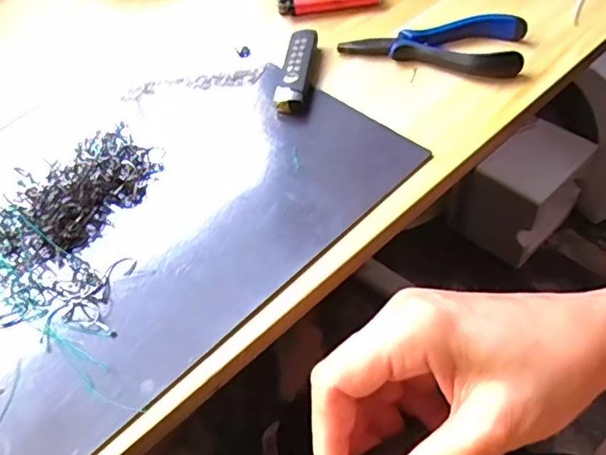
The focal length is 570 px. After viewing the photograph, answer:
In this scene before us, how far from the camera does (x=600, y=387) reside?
9.07 inches

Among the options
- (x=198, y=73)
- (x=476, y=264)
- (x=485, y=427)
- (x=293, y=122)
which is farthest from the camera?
(x=476, y=264)

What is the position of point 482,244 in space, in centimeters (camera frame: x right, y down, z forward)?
(39.1, 3.7, 124.2)

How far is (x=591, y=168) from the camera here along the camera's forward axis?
1.24m

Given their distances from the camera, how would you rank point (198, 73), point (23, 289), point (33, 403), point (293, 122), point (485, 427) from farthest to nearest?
point (198, 73), point (293, 122), point (23, 289), point (33, 403), point (485, 427)

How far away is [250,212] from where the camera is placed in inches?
12.66

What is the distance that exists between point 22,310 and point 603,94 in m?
1.10

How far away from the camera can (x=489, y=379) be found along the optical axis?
0.738 feet

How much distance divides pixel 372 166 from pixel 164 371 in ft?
0.54

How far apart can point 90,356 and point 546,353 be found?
0.666ft

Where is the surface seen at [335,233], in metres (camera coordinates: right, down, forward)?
(0.017, 0.003, 0.306)

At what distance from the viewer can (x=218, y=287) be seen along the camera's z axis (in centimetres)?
29.3

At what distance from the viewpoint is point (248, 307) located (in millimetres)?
285

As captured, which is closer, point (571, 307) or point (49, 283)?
point (571, 307)

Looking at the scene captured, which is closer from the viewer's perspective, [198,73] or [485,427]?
[485,427]

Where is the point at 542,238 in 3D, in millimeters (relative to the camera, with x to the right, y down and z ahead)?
(541, 24, 1292)

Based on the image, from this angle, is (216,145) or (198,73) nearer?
(216,145)

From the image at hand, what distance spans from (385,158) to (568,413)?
0.17m

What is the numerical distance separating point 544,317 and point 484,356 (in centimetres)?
3.0

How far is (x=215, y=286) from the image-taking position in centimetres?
29.4

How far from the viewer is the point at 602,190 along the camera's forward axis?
1.28 metres

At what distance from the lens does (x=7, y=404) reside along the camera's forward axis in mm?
262

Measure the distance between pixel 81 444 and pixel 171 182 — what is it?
0.16 meters
